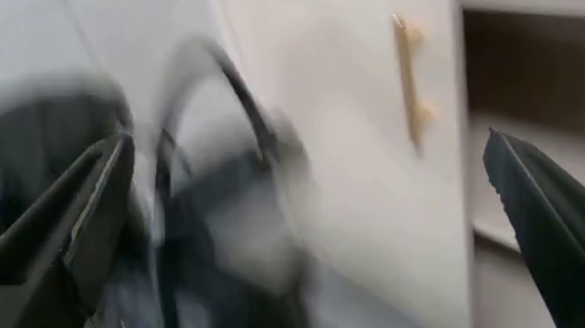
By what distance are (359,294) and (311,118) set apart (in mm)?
492

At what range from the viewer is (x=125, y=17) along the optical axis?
2.269ft

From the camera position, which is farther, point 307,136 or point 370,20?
point 307,136

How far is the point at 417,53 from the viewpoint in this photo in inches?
19.61

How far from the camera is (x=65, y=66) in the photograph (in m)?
0.675

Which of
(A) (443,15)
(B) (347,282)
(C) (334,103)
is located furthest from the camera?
(B) (347,282)

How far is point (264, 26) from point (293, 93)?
4.44 inches

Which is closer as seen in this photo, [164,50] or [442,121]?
[442,121]

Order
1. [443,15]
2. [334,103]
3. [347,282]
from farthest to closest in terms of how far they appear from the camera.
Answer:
[347,282], [334,103], [443,15]

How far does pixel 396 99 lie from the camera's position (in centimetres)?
56.6

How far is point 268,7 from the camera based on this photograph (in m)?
0.650

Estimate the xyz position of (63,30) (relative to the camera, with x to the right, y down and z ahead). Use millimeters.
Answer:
(-331, -193, 659)

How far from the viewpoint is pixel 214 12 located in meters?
0.756

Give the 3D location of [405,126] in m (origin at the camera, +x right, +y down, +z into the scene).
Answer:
(0.138, -0.046, 0.581)

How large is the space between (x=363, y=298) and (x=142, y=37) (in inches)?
27.79

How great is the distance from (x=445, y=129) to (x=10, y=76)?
0.586 meters

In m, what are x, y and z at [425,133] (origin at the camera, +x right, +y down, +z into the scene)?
(0.158, -0.036, 0.561)

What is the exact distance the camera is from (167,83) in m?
0.759

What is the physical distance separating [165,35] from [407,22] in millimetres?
408

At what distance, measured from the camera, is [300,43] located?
64.4 centimetres

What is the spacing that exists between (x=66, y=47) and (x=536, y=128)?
27.24 inches

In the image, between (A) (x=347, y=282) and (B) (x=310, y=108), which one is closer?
(B) (x=310, y=108)

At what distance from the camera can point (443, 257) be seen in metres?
0.684
